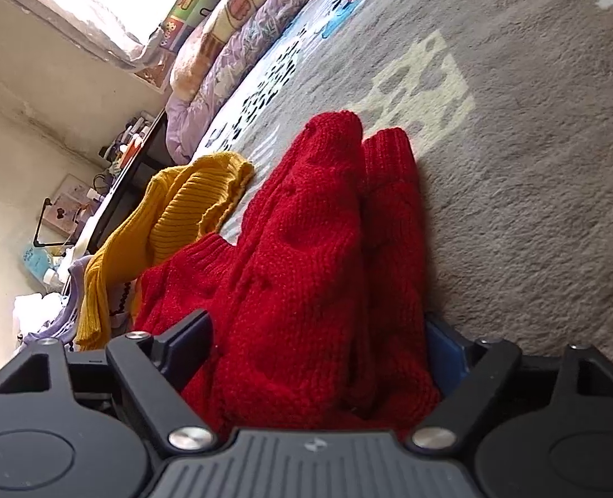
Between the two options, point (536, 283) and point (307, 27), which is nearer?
point (536, 283)

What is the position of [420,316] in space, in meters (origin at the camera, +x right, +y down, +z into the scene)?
(0.036, 0.022, 0.126)

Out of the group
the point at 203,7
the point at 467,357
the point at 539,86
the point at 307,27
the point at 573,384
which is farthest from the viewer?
the point at 203,7

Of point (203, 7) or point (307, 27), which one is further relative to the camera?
point (203, 7)

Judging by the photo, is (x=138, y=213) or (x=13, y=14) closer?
(x=138, y=213)

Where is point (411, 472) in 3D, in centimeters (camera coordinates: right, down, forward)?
(1.4, 3.1, 5.0)

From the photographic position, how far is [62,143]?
218.4cm

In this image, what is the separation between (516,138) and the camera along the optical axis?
14.8 centimetres

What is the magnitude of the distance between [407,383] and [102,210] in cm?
158.1

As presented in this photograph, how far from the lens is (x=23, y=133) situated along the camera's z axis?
2028 mm

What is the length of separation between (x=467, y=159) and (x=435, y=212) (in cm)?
2.8

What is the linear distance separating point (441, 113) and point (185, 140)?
4.623 feet

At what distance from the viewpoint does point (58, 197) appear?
1.957 meters

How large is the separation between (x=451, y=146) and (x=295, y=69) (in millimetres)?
492

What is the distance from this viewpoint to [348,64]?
0.373 metres

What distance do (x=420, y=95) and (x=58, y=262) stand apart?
1.851 m

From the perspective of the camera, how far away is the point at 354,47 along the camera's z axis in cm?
38.4

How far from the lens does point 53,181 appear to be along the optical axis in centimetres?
205.4

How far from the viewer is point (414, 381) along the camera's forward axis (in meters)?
0.105

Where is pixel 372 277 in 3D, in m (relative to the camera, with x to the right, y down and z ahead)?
(0.024, 0.011, 0.151)

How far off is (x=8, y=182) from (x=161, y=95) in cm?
102.1

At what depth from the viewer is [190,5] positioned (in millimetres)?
1465

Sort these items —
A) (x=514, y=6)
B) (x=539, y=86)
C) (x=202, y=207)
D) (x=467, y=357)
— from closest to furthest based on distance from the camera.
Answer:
(x=467, y=357) → (x=539, y=86) → (x=514, y=6) → (x=202, y=207)
